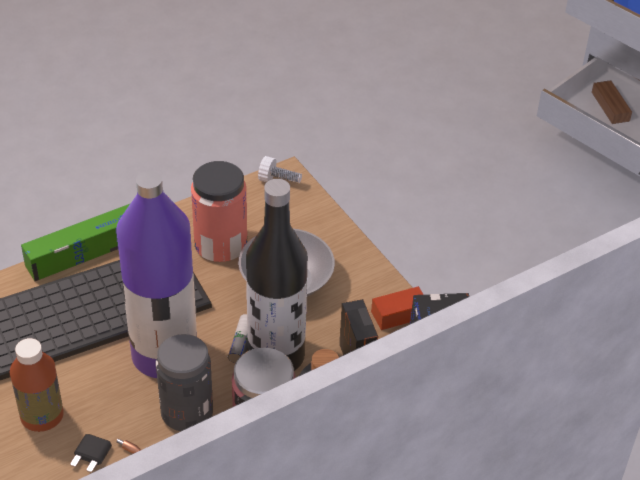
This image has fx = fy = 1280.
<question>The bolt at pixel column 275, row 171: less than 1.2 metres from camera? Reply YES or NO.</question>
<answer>NO</answer>
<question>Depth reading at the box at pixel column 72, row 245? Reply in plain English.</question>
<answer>It's roughly 1.78 metres from the lens.</answer>
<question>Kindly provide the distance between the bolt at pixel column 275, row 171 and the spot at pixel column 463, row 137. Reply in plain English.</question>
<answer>approx 1.33 metres</answer>
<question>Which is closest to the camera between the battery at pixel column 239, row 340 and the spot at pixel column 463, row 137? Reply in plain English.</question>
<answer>It's the battery at pixel column 239, row 340.</answer>
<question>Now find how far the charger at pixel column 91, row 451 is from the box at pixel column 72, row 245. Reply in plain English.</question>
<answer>Just about 0.33 metres.</answer>
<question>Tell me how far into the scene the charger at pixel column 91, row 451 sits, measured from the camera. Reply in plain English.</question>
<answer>Somewhere near 1.57 metres.</answer>
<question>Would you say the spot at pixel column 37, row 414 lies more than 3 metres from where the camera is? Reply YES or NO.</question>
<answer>NO</answer>
